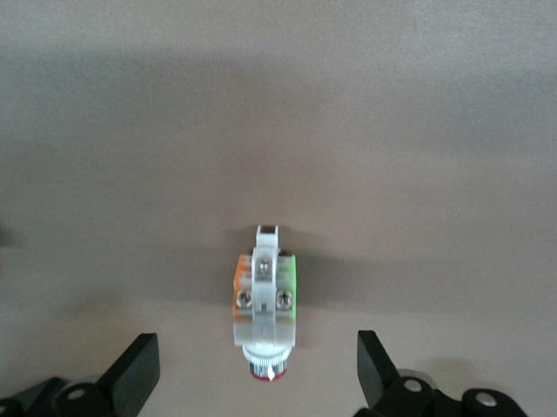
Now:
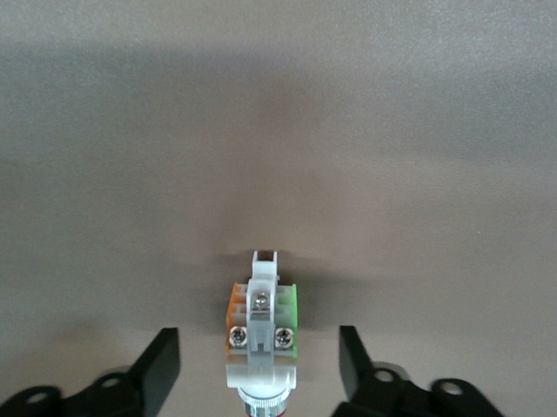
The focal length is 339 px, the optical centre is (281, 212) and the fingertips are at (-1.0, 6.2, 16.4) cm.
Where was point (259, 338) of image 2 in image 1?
[263, 299]
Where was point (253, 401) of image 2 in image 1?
[256, 360]
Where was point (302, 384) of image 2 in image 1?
[301, 351]
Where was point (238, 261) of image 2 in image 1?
[243, 235]
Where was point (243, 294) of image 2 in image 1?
[248, 263]
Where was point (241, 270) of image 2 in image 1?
[246, 243]
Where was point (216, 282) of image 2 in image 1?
[223, 255]
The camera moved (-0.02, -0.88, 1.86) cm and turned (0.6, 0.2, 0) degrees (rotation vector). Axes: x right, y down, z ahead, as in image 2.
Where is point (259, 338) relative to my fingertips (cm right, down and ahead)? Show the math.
Same point in image 1: (263, 299)
Lens distortion: small
Without the rotation = (263, 299) rotated by (-0.6, -0.2, 0) degrees = (262, 303)
Shift in y = 303 − 338 = -35 px
Pixels from centre = 303 − 212 = 91 px
Depth = (focal length × move down − pixels from centre × move ahead) / shift = (339 × (-0.88) − 91 × 1.86) / (-35) = (-298.32 − 169.26) / (-35) = -467.58 / (-35) = 13.4 cm
Right of the camera = (x − centre x) × depth / focal length = (259 − 281) × 13.4 / 339 = -0.9 cm
Down from the camera = (y − centre y) × depth / focal length = (338 − 212) × 13.4 / 339 = 5.0 cm
Offset = (right, down, depth) − fingertips = (-0.9, 5.0, 13.4) − (-1.0, 6.2, 16.4) = (0.1, -1.2, -3.0) cm
Between the fingers? maybe
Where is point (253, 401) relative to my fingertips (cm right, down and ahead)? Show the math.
Same point in image 1: (256, 360)
Lens distortion: small
Without the rotation = (256, 360) rotated by (-0.6, -0.2, 0) degrees = (255, 364)
Shift in y = 364 − 401 = -37 px
Pixels from centre = 364 − 212 = 152 px
Depth = (focal length × move down − pixels from centre × move ahead) / shift = (339 × (-0.88) − 152 × 1.86) / (-37) = (-298.32 − 282.72) / (-37) = -581.04 / (-37) = 15.7 cm
Right of the camera = (x − centre x) × depth / focal length = (253 − 281) × 15.7 / 339 = -1.3 cm
Down from the camera = (y − centre y) × depth / focal length = (401 − 212) × 15.7 / 339 = 8.8 cm
Offset = (right, down, depth) − fingertips = (-1.3, 8.8, 15.7) − (-1.0, 6.2, 16.4) = (-0.3, 2.6, -0.7) cm
Between the fingers? no
